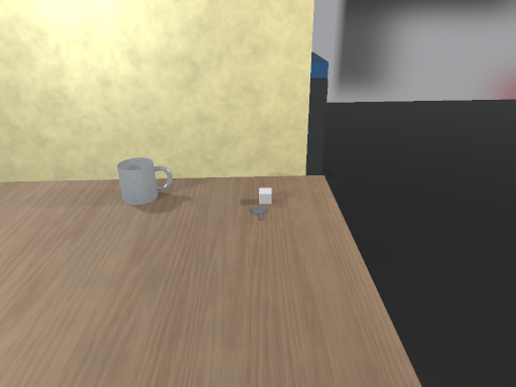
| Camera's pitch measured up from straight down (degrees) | 64 |
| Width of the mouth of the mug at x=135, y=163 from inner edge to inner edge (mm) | 68 |
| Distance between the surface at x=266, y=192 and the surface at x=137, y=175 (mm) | 252 |
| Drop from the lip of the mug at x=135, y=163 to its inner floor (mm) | 68 |
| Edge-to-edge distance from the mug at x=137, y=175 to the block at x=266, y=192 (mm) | 181 |
